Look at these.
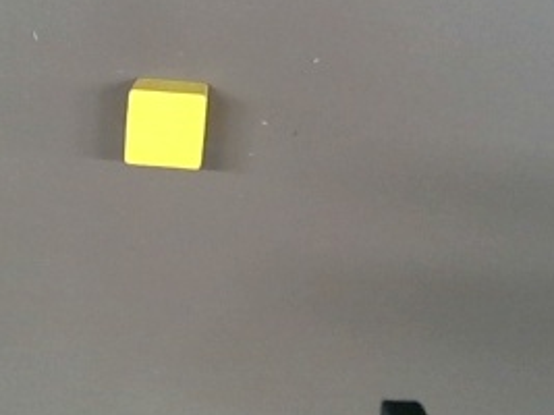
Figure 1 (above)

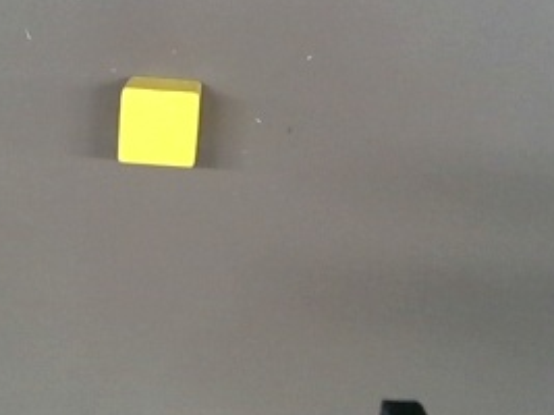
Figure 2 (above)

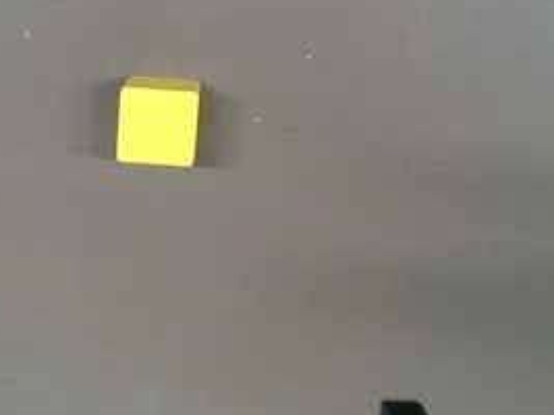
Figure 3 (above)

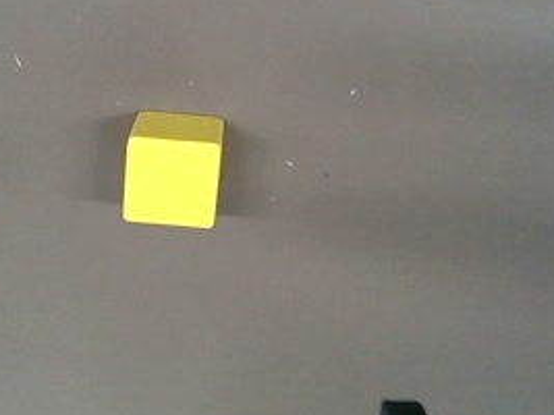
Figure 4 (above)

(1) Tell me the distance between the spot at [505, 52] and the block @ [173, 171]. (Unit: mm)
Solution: 197
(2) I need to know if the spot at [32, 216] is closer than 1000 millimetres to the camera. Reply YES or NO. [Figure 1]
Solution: YES
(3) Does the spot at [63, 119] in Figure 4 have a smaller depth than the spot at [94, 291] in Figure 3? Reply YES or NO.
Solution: YES
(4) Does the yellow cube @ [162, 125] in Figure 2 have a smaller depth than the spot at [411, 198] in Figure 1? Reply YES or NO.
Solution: YES
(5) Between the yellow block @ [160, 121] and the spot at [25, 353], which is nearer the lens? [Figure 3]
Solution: yellow block @ [160, 121]
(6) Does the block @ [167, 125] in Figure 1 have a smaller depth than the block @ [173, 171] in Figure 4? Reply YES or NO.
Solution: NO
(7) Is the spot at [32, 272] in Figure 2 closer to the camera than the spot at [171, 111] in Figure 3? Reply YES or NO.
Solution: NO
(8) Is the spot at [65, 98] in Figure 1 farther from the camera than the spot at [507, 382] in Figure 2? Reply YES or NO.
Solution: NO
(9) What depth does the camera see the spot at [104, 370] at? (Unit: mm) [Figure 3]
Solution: 612
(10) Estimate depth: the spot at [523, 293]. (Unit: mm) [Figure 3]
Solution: 612
